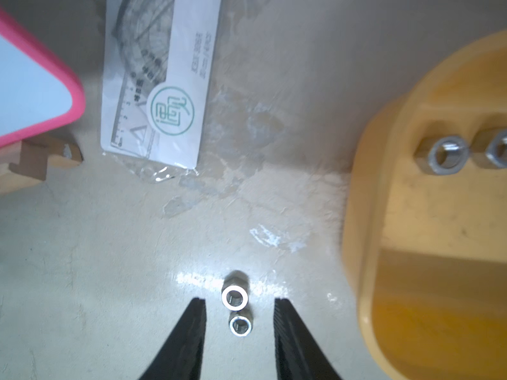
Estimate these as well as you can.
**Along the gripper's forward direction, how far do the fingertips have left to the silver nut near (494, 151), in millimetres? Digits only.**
72

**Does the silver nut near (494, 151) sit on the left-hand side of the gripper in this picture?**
no

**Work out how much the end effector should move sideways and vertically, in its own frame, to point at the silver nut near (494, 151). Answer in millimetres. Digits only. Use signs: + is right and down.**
(161, -48)

